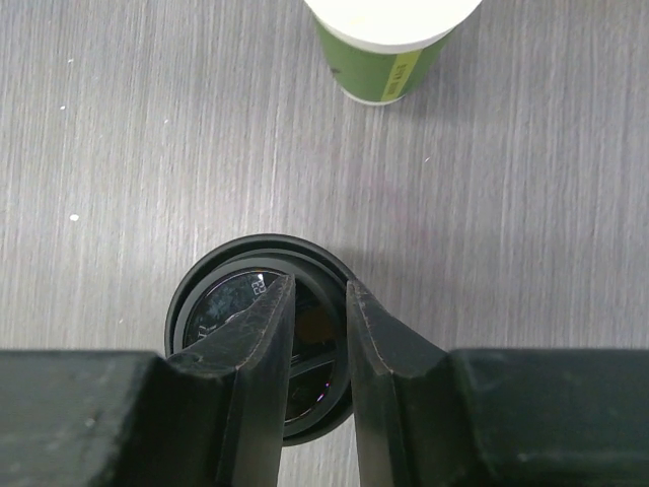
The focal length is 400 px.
Q: Is the spot at pixel 334,466 less than 40 cm away from where the picture was taken? (Y/N)
A: Y.
Q: How far is the spot at pixel 616,119 from where the picture was taken?
A: Approximately 26.3 cm.
Q: How much distance lies between the spot at pixel 523,216 and the spot at pixel 616,119, point to point?
A: Approximately 8.9 cm.
Q: depth of the spot at pixel 523,216
A: Approximately 26.6 cm.
Q: What's the camera depth reading for the spot at pixel 598,54?
A: Approximately 26.4 cm.
Q: What depth does the camera see the spot at pixel 91,86 at?
A: Approximately 28.4 cm.
Q: Under 15 cm from the camera, the spot at pixel 534,226? (Y/N)
A: N.
